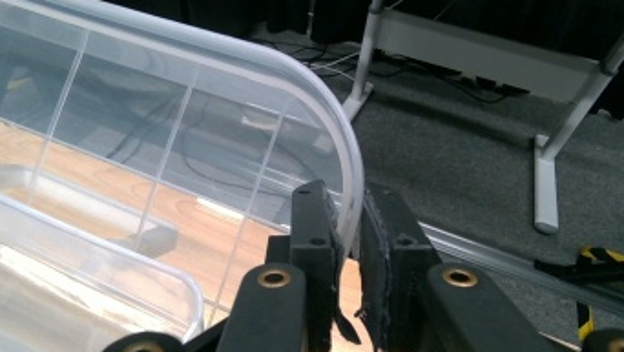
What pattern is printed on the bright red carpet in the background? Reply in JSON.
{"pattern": null, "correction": "The carpet in the background is dark grey, not bright red, and no printed pattern is visible on it."}
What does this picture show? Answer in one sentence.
A black gripper has its two jaws on either side of the rim of a clear plastic container, with a wooden surface below and a grey carpeted floor and metal legs in the background.
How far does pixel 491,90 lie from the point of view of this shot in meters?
about 1.81 meters
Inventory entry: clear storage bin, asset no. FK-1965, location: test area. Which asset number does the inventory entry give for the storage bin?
The asset number given is FK-1965.
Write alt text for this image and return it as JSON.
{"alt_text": "Close-up view of black gripper jaws at the edge of a transparent plastic bin, with light metal legs standing on a carpeted floor behind."}
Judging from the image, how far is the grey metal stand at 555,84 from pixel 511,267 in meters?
about 0.65 meters
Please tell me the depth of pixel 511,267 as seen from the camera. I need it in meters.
about 1.15 meters
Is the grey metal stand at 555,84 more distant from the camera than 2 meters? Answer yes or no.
no
